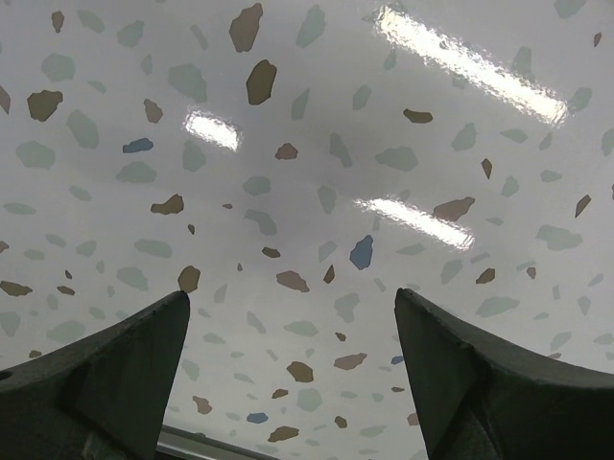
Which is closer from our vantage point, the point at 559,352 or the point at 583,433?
the point at 583,433

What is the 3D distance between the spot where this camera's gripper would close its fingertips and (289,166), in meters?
0.071

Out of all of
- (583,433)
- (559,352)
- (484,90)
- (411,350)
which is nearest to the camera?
(583,433)

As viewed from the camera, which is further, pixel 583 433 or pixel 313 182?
pixel 313 182

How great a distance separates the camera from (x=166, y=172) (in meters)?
0.191

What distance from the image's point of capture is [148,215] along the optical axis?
0.663 ft

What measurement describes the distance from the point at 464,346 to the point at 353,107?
0.123 meters

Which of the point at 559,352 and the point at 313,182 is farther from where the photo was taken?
the point at 559,352

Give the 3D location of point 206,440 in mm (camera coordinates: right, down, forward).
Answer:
(-83, 161, 288)

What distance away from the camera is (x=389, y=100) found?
0.567ft

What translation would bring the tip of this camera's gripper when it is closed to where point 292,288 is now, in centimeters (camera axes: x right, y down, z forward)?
(-0.4, 0.9, 7.3)

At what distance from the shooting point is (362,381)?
0.832 ft

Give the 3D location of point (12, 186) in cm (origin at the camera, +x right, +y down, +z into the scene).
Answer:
(-16.0, -2.5, 19.7)

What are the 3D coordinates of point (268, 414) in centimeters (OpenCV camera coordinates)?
(-3.3, 13.2, 27.1)

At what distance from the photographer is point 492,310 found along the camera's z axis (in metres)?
0.224

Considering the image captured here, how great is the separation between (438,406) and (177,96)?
0.545ft

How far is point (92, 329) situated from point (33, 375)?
19.2 cm

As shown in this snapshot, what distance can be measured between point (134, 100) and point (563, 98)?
20.0 centimetres

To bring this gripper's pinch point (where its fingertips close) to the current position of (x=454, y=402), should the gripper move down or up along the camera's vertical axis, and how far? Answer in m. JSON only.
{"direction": "down", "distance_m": 0.018}

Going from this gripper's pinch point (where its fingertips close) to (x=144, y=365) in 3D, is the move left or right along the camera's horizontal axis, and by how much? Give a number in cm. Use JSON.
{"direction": "left", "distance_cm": 4.0}

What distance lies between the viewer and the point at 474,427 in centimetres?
8.1

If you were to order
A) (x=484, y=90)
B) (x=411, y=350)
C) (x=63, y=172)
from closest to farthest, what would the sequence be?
(x=411, y=350) < (x=484, y=90) < (x=63, y=172)

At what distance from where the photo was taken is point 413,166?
187mm

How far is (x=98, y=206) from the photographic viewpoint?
201mm

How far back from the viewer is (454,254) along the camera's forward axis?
20.8cm

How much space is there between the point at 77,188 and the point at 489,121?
0.212 m

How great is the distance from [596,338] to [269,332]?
20.6 cm
